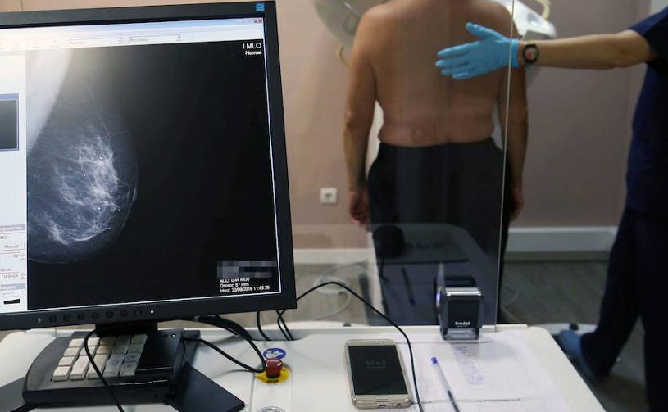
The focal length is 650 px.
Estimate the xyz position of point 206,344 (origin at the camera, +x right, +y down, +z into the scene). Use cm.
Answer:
(-18, 19, 91)

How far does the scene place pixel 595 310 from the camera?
268 centimetres

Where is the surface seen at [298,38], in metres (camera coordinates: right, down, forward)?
(-0.08, -0.38, 1.45)

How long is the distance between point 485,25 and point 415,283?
676 millimetres

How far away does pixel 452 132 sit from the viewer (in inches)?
64.9

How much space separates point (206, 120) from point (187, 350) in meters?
0.32

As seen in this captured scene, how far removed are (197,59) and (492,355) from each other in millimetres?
556

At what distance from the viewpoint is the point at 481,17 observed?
149 centimetres

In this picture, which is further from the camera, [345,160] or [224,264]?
[345,160]

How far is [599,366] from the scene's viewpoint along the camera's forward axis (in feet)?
7.22

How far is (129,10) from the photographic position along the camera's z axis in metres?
0.75

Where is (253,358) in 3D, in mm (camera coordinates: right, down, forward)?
(-111, 208, 892)

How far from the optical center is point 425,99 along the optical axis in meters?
1.61

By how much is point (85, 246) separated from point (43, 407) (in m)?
0.21

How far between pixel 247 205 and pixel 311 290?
13.5 inches

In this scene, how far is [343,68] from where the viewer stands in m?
1.55

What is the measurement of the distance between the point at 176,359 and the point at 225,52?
390 millimetres

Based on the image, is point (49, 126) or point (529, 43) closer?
point (49, 126)

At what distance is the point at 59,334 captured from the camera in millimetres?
981

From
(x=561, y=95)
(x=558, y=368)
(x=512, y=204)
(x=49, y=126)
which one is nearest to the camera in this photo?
(x=49, y=126)

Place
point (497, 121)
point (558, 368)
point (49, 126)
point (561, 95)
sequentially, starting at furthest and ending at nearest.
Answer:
point (561, 95)
point (497, 121)
point (558, 368)
point (49, 126)

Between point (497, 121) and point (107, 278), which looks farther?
point (497, 121)

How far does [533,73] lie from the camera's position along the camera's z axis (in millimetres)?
2291
